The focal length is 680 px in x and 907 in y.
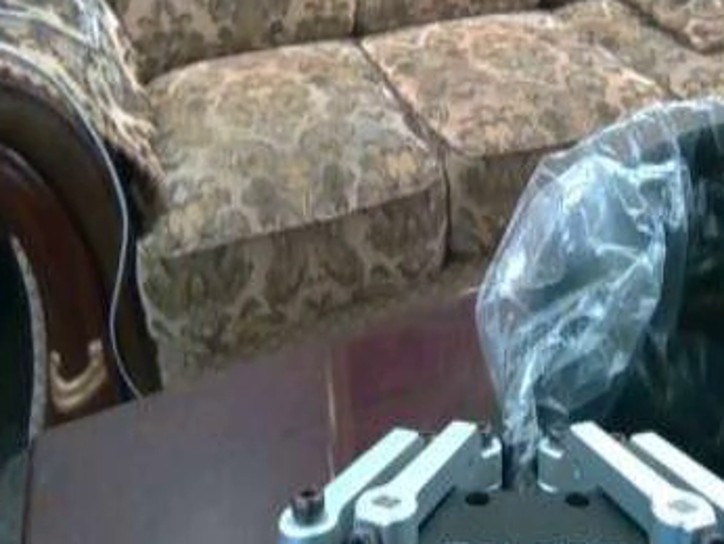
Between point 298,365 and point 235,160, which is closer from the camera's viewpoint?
point 298,365

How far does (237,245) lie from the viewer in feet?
3.741

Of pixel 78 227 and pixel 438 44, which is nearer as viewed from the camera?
pixel 78 227

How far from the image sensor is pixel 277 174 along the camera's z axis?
1.189 m

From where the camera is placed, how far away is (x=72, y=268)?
1.125m

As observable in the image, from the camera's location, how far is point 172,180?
3.952 ft

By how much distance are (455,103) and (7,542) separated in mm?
987

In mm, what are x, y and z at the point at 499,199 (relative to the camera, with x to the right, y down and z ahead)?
(255, -102, 1247)

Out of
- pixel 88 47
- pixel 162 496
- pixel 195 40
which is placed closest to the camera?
pixel 162 496

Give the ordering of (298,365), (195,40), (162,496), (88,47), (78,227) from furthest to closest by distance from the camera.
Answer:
(195,40) > (88,47) > (78,227) > (298,365) > (162,496)

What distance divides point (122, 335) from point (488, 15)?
1059 mm

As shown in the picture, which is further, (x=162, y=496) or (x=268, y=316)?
(x=268, y=316)

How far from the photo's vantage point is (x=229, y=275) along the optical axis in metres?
1.154

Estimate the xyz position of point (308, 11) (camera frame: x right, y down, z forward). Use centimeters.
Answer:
(-12.5, -46.3, 161.0)

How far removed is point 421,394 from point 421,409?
1.6 centimetres

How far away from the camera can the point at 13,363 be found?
48.59 inches

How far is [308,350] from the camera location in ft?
2.617

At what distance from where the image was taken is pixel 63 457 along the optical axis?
72.8 centimetres

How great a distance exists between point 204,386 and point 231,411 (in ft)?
0.140

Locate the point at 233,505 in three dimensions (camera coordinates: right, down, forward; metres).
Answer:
(-0.114, 0.158, 0.665)

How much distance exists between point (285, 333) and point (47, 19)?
0.547m

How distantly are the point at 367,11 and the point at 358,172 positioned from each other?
22.72 inches

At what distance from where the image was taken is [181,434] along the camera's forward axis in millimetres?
732
